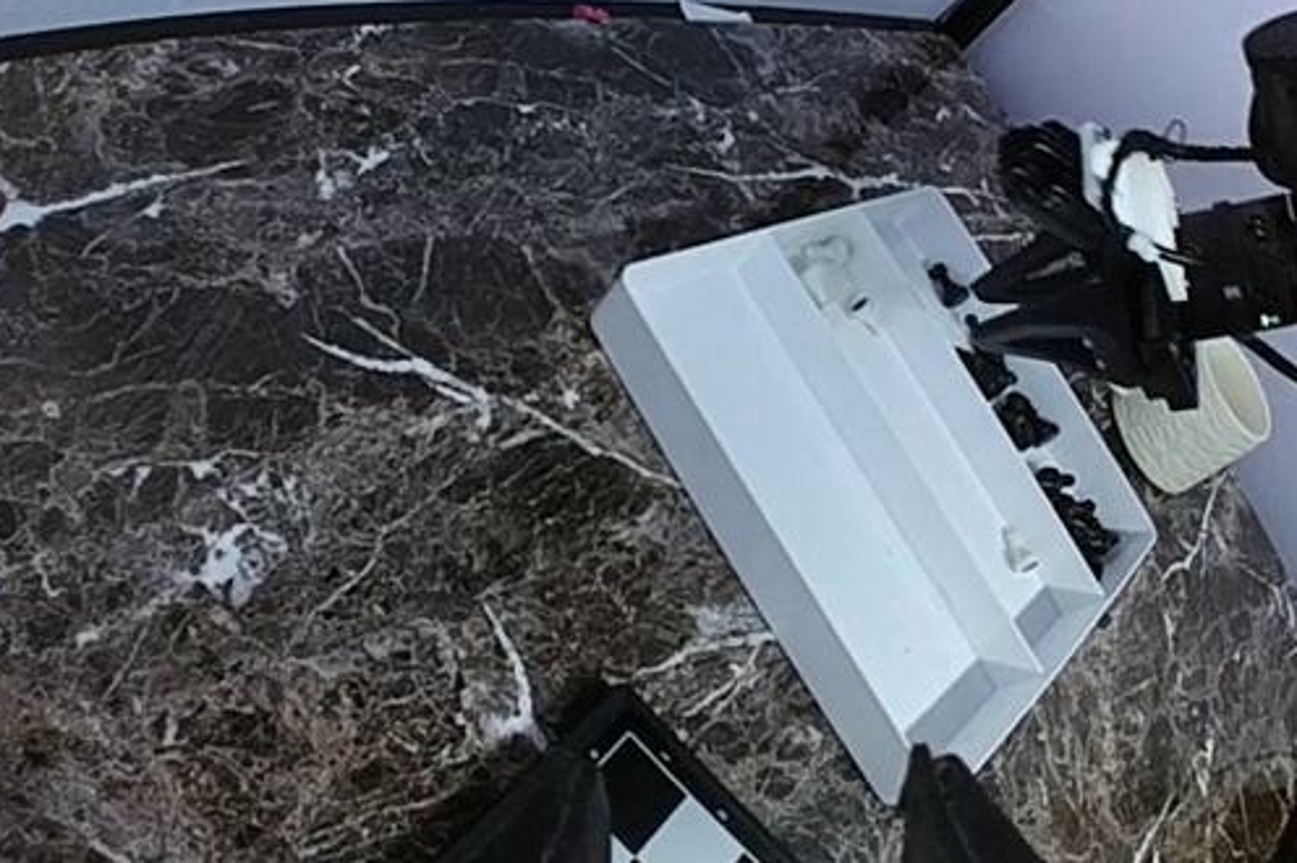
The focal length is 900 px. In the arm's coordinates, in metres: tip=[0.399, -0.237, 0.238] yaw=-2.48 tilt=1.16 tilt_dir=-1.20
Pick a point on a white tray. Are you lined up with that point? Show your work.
White tray: pixel (859, 485)
Going straight down, the gripper lands at: (381, 850)
Gap right in the image: about 0.201 m
Gap up in the image: about 0.188 m
Image right, in the arm's axes = (cos(yaw), sin(yaw)) = (cos(-2.48), sin(-2.48)) = (-0.789, -0.614)
Image up, in the arm's axes = (-sin(yaw), cos(yaw)) = (0.614, -0.789)
Move = gap right * image right + gap up * image up = 0.201 * (-0.789, -0.614) + 0.188 * (0.614, -0.789) = (-0.043, -0.272) m
New position = tip + move = (0.399, -0.237) + (-0.043, -0.272) = (0.356, -0.509) m
Distance to move = sqrt((-0.043)^2 + (-0.272)^2) = 0.275 m
Lined up (within 0.02 m)? 0.275 >= 0.02, so no
